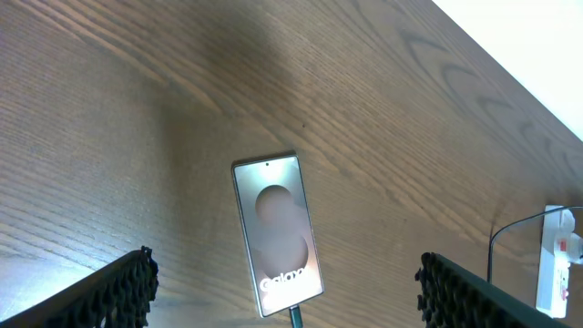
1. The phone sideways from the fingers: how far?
left 0.017 meters
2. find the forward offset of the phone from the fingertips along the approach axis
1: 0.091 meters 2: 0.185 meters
2
